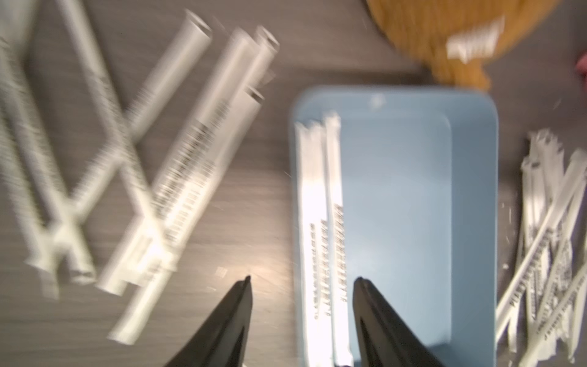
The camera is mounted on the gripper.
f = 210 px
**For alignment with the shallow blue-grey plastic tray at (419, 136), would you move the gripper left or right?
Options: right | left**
right

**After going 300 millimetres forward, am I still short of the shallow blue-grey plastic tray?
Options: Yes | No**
No

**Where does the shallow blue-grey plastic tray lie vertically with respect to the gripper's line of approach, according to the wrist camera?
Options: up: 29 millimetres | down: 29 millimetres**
up: 29 millimetres

